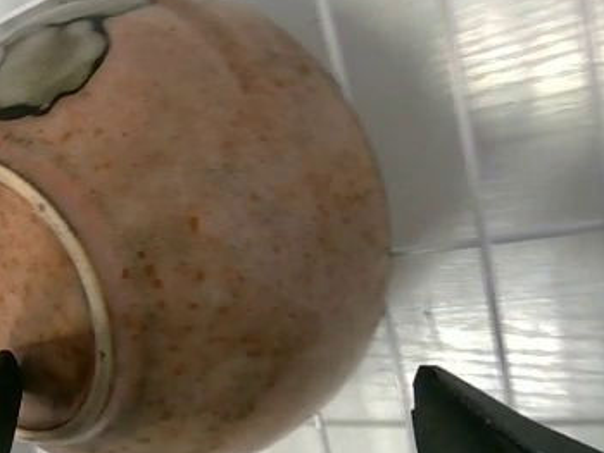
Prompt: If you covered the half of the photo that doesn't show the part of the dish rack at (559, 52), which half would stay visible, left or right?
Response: right

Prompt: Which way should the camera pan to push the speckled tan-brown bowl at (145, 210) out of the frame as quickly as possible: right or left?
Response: right

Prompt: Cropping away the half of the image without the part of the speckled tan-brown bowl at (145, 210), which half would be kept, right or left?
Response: left

